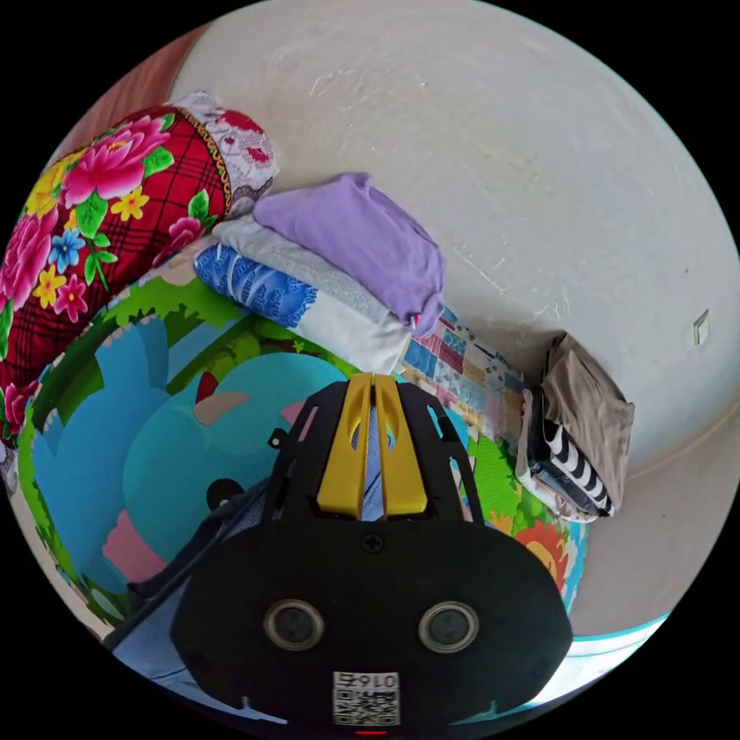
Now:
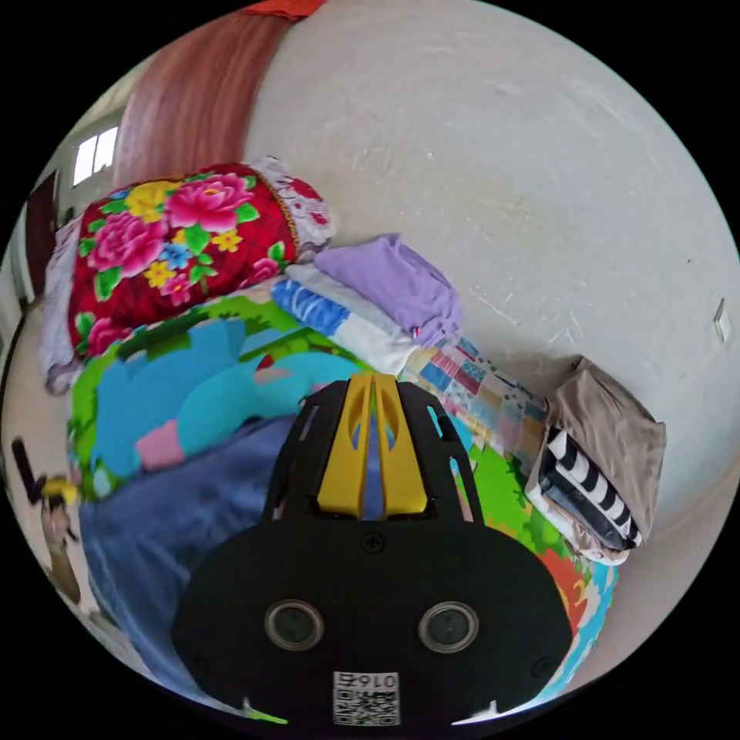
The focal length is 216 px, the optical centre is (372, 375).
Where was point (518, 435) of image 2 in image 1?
[503, 412]
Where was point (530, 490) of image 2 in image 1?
[522, 474]
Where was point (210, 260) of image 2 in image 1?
[109, 241]
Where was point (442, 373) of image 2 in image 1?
[427, 353]
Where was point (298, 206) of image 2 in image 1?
[230, 140]
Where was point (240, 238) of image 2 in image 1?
[148, 197]
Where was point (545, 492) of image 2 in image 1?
[534, 474]
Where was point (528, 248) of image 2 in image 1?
[531, 213]
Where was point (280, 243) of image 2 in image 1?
[203, 192]
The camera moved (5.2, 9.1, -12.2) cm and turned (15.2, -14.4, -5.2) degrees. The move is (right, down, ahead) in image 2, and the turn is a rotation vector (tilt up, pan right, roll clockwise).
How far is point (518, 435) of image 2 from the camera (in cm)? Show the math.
In image 1: (503, 412)
Lens distortion: too large to triangulate
Depth ≈ 47.1 cm
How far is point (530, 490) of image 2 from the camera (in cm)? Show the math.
In image 1: (522, 474)
Lens distortion: too large to triangulate
Depth ≈ 34.1 cm
